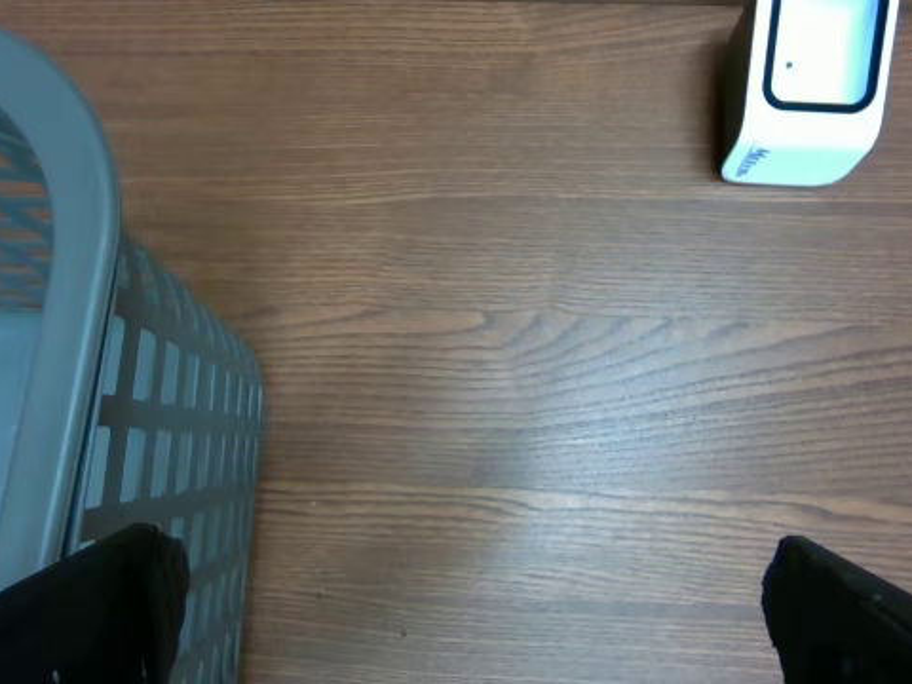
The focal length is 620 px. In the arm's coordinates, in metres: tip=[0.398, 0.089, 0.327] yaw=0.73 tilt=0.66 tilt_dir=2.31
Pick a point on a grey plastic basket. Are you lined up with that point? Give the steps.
Grey plastic basket: at (63, 399)
Going straight down, the gripper lands at: (471, 491)
Offset right in the image ≈ -0.100 m
Offset up in the image ≈ 0.029 m
Image right, in the arm's axes = (cos(yaw), sin(yaw)) = (cos(0.73), sin(0.73)) = (0.745, 0.667)
Image up, in the arm's axes = (-sin(yaw), cos(yaw)) = (-0.667, 0.745)
Move = offset right × image right + offset up × image up = -0.100 × (0.745, 0.667) + 0.029 × (-0.667, 0.745) = (-0.094, -0.045) m
Goal = tip + move = (0.398, 0.089) + (-0.094, -0.045) = (0.304, 0.044) m
Length of the move = √((-0.094)² + (-0.045)²) = 0.104 m
Lined up (within 0.02 m)? 0.104 ≥ 0.02, so no
